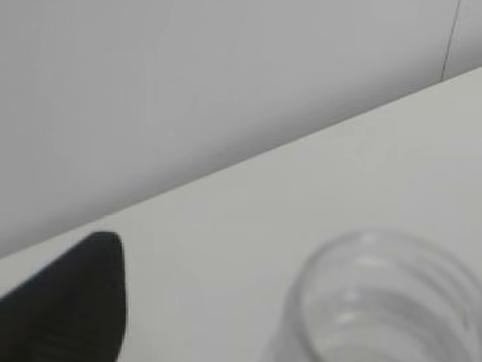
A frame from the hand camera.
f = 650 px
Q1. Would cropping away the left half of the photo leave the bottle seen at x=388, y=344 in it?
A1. yes

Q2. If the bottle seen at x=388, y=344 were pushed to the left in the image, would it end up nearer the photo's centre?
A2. yes

